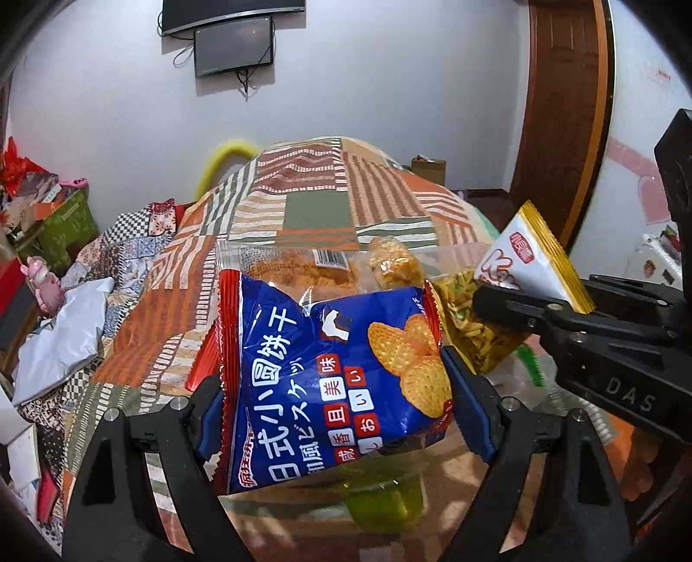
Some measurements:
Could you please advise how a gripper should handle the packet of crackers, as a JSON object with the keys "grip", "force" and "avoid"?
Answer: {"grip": "hold the packet by its sides or a sealed end", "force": "gentle", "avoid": "squeezing the middle, which could crush the crackers or burst the packet"}
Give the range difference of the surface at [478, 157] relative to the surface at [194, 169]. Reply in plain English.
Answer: It's 20.9 inches farther away.
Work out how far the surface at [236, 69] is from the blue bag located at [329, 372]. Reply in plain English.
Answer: That's roughly 57.2 inches.
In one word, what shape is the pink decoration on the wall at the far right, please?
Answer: Heart
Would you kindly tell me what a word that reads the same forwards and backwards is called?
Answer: A palindrome
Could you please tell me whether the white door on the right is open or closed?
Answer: The door on the right is actually brown, not white.
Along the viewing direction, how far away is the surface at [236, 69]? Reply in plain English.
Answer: I'd estimate 36.2 inches.
